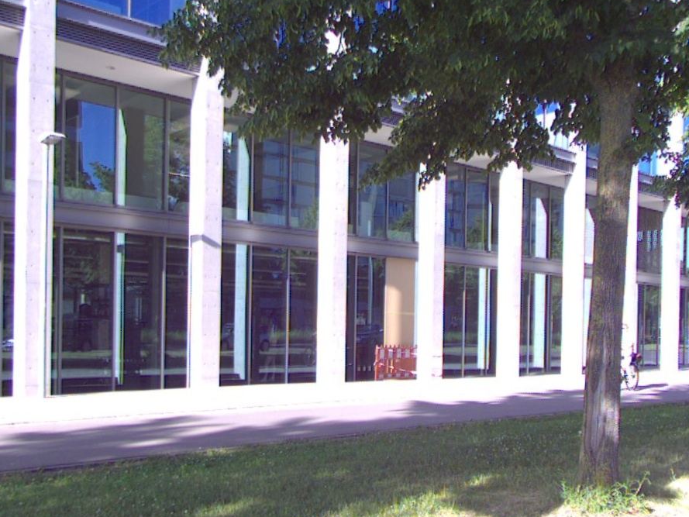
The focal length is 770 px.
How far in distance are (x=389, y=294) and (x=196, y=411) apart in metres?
11.5

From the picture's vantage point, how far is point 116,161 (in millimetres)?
19313

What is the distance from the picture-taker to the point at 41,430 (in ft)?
32.4

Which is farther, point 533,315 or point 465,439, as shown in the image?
point 533,315

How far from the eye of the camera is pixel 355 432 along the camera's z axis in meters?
10.8

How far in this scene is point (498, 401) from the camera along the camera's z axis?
15550 mm

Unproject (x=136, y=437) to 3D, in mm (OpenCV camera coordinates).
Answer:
(-2659, 2200, 9571)

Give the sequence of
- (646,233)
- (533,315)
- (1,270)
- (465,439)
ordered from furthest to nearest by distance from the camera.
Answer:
1. (646,233)
2. (533,315)
3. (1,270)
4. (465,439)

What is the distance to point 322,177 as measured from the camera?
1920cm

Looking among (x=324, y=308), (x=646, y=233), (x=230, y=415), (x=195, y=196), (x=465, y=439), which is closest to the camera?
(x=465, y=439)

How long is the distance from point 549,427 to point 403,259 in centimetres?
1260

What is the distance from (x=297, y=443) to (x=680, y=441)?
5069 millimetres

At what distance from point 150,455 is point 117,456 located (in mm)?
377

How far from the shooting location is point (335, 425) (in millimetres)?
11184

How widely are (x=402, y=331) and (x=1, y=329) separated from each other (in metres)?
11.9

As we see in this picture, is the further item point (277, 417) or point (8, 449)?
point (277, 417)

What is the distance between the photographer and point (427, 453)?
342 inches

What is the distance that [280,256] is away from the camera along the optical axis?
66.6 m

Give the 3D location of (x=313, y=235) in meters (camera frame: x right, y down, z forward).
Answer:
(-0.85, -0.58, 20.75)

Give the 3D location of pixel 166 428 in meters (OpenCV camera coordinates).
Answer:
(-2.45, 2.25, 10.33)

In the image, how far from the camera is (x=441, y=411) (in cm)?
1346

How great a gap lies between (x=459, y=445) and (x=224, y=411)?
4.44 m
